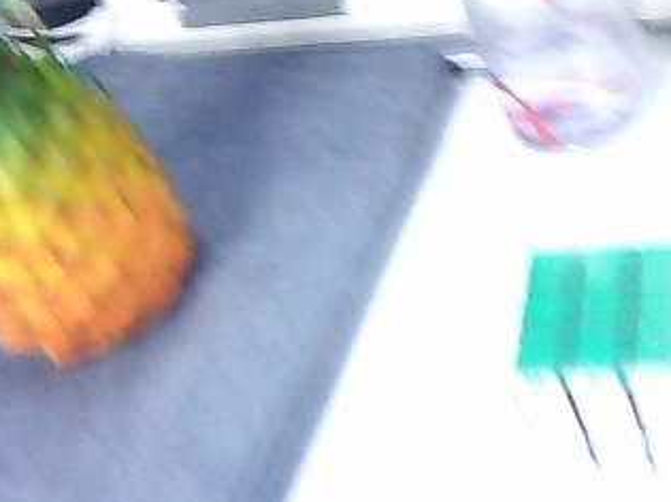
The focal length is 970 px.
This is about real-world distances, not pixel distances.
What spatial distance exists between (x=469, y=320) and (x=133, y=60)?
1.037ft

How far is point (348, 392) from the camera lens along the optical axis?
0.408 metres

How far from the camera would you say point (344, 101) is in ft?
1.666

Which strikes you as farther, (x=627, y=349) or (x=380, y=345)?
(x=380, y=345)

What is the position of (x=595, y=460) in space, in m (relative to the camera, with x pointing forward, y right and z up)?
(0.338, 0.091, -0.073)

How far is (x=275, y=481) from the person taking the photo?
15.06 inches

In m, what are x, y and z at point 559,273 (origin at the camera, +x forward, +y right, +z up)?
(0.333, 0.078, -0.008)

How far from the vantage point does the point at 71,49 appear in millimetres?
688

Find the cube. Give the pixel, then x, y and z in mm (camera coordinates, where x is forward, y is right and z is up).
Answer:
[616, 343], at (304, 89, -30)

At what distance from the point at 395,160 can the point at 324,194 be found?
3.8 centimetres

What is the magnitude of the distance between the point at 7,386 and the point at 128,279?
7.8 cm

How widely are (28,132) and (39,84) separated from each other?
2.3 centimetres

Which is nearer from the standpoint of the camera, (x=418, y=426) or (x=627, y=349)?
(x=627, y=349)

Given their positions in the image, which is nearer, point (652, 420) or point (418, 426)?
point (652, 420)

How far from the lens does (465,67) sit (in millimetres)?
515

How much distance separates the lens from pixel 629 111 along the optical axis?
1.470 ft

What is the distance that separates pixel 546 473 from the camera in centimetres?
35.0

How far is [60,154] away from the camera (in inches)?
15.73
